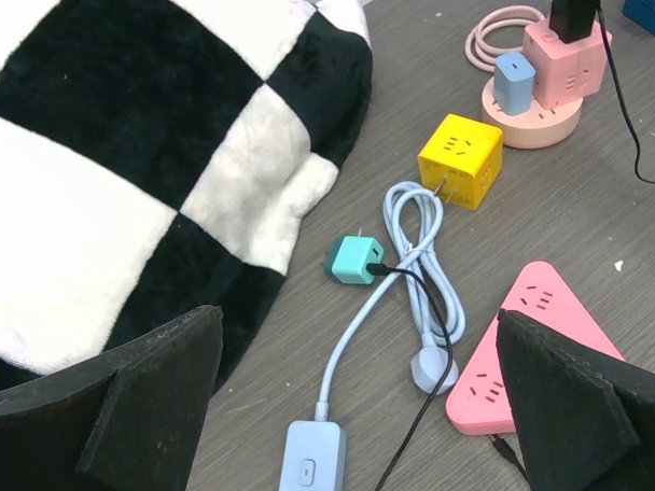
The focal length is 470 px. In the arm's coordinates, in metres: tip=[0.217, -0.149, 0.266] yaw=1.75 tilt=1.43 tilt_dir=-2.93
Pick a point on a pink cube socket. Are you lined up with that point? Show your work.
Pink cube socket: pixel (570, 64)
Where the gripper would land if lowered straight down: (436, 450)
Error right in the picture: about 0.155 m
Error up in the picture: about 0.310 m
Picture right, in the arm's axes = (cos(yaw), sin(yaw)) = (cos(1.75), sin(1.75)) = (-0.178, 0.984)
Picture up, in the arm's axes = (-sin(yaw), cos(yaw)) = (-0.984, -0.178)
Move = error right * picture right + error up * picture up = 0.155 * (-0.178, 0.984) + 0.310 * (-0.984, -0.178) = (-0.333, 0.097) m
Target = tip + move = (0.217, -0.149) + (-0.333, 0.097) = (-0.116, -0.052) m
Length of the move = sqrt((-0.333)^2 + 0.097^2) = 0.347 m
Lined up (within 0.02 m)? 0.347 >= 0.02, so no
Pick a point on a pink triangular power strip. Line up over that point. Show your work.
Pink triangular power strip: pixel (542, 298)
Where the gripper would land if lowered straight down: (436, 450)
Error right in the picture: about 0.095 m
Error up in the picture: about 0.103 m
Picture right, in the arm's axes = (cos(yaw), sin(yaw)) = (cos(1.75), sin(1.75)) = (-0.178, 0.984)
Picture up, in the arm's axes = (-sin(yaw), cos(yaw)) = (-0.984, -0.178)
Move = error right * picture right + error up * picture up = 0.095 * (-0.178, 0.984) + 0.103 * (-0.984, -0.178) = (-0.118, 0.075) m
Target = tip + move = (0.217, -0.149) + (-0.118, 0.075) = (0.099, -0.074) m
Length of the move = sqrt((-0.118)^2 + 0.075^2) = 0.140 m
Lined up already (within 0.02 m)? 0.140 >= 0.02, so no
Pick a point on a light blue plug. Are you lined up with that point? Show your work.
Light blue plug: pixel (513, 74)
Where the gripper would land if lowered straight down: (436, 450)
Error right in the picture: about 0.105 m
Error up in the picture: about 0.314 m
Picture right, in the arm's axes = (cos(yaw), sin(yaw)) = (cos(1.75), sin(1.75)) = (-0.178, 0.984)
Picture up, in the arm's axes = (-sin(yaw), cos(yaw)) = (-0.984, -0.178)
Move = error right * picture right + error up * picture up = 0.105 * (-0.178, 0.984) + 0.314 * (-0.984, -0.178) = (-0.328, 0.047) m
Target = tip + move = (0.217, -0.149) + (-0.328, 0.047) = (-0.111, -0.102) m
Length of the move = sqrt((-0.328)^2 + 0.047^2) = 0.331 m
Lined up (within 0.02 m)? 0.331 >= 0.02, so no
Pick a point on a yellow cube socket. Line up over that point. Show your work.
Yellow cube socket: pixel (459, 158)
Where the gripper would land if lowered straight down: (436, 450)
Error right in the picture: about 0.046 m
Error up in the picture: about 0.235 m
Picture right, in the arm's axes = (cos(yaw), sin(yaw)) = (cos(1.75), sin(1.75)) = (-0.178, 0.984)
Picture up, in the arm's axes = (-sin(yaw), cos(yaw)) = (-0.984, -0.178)
Move = error right * picture right + error up * picture up = 0.046 * (-0.178, 0.984) + 0.235 * (-0.984, -0.178) = (-0.239, 0.003) m
Target = tip + move = (0.217, -0.149) + (-0.239, 0.003) = (-0.022, -0.146) m
Length of the move = sqrt((-0.239)^2 + 0.003^2) = 0.239 m
Lined up already (within 0.02 m)? 0.239 >= 0.02, so no
